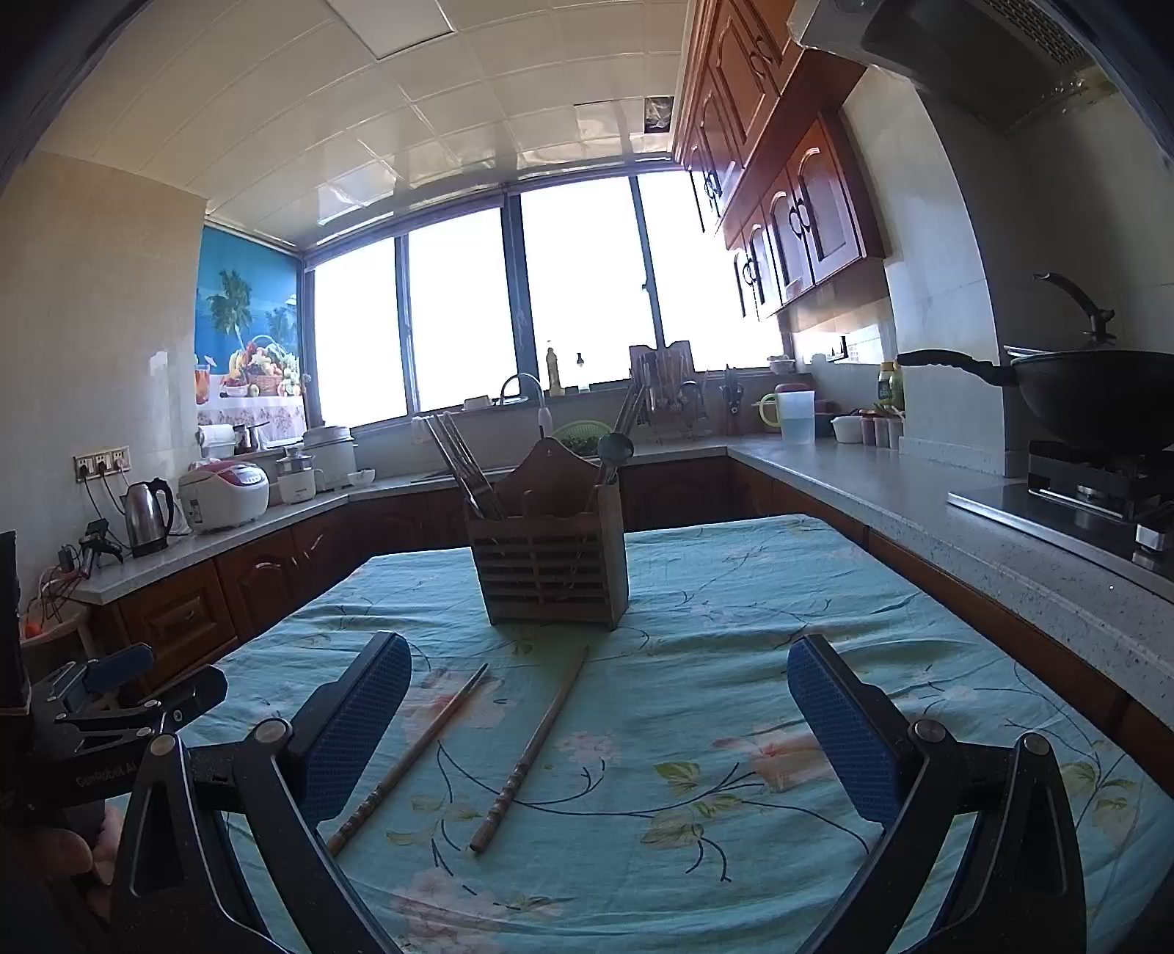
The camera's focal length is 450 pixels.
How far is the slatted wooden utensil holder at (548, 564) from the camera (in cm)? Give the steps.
Real size ≈ 17.6 cm
Opposite edges: (538, 442), (552, 621)
Size in the image = √((552 - 538)² + (621 - 442)²) = 180 px
Depth = focal length · real size / size in the image = 450 · 17.6 / 180 = 44.0 cm
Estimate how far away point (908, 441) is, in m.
0.776
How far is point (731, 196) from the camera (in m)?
1.236
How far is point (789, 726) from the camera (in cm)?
22.6
